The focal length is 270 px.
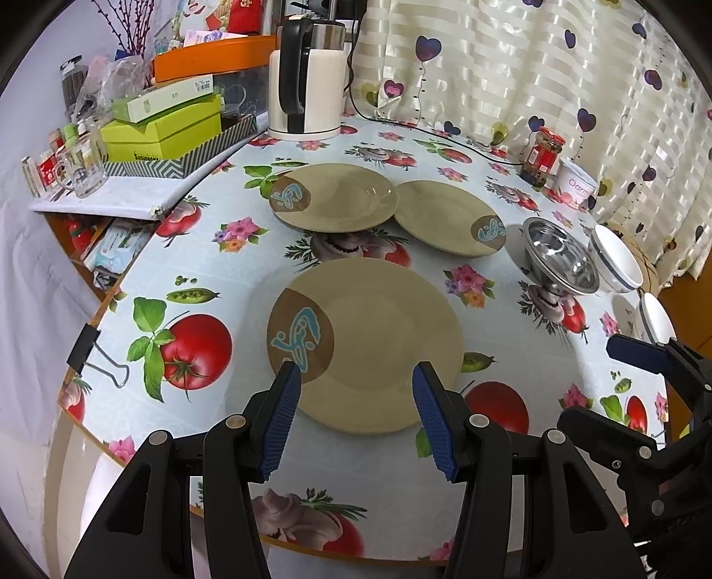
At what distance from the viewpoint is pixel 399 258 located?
26.9cm

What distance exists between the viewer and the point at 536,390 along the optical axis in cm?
19.5

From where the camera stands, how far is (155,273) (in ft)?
0.74

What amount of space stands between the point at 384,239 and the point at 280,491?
0.809 feet

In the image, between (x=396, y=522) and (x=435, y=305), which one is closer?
(x=396, y=522)

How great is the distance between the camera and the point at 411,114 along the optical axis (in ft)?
1.78

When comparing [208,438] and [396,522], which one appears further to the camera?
[396,522]

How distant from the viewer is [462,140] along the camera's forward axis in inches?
21.94

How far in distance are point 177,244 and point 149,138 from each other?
0.23 meters

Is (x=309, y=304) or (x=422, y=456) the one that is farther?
(x=309, y=304)

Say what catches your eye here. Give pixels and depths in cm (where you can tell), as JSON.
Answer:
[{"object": "binder clip", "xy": [89, 352]}, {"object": "kettle", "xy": [307, 89], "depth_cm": 35.2}]

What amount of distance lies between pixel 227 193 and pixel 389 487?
359mm

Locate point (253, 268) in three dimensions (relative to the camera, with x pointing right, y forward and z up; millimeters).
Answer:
(-93, 242, 28)

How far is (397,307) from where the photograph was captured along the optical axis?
0.23 meters

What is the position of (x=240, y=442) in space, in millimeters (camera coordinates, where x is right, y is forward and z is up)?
(-34, 69, -43)

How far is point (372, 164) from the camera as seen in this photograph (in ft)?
1.28

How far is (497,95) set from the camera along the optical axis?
442 millimetres

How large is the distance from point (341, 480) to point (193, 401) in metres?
0.12
